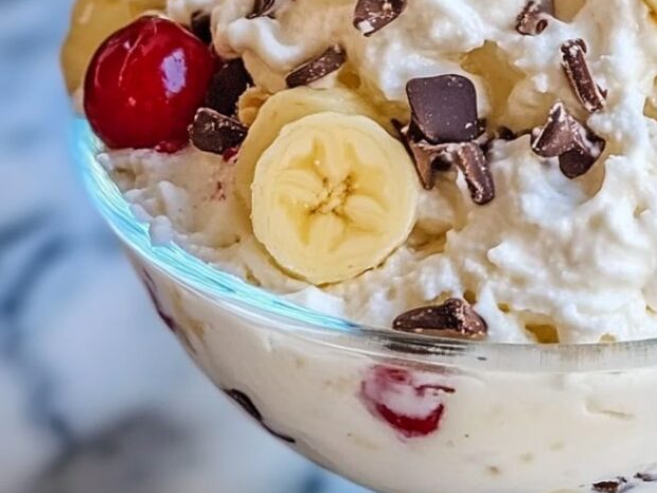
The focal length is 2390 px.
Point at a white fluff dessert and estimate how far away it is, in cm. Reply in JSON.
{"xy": [546, 88], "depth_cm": 37.1}
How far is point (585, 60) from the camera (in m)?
0.37
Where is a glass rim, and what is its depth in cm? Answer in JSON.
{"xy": [572, 354], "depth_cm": 35.2}
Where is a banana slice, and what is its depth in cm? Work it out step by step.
Location: (332, 196)
Edges: (284, 267), (379, 126)
Span in the image = sqrt((379 - 284)^2 + (267 - 126)^2) = 170 px
Actual span ≈ 2.6 cm
Depth = focal length * actual span / span in the image = 2390 * 2.6 / 170 = 36.6 cm
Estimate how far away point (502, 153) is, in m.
0.37
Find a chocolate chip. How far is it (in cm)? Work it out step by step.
Location: (443, 320)
Edges: (393, 321), (485, 322)
Span in the image = sqrt((485 - 393)^2 + (322 - 321)^2) = 92 px
Actual span ≈ 1.4 cm
Depth = focal length * actual span / span in the image = 2390 * 1.4 / 92 = 36.4 cm
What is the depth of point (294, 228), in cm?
36.7
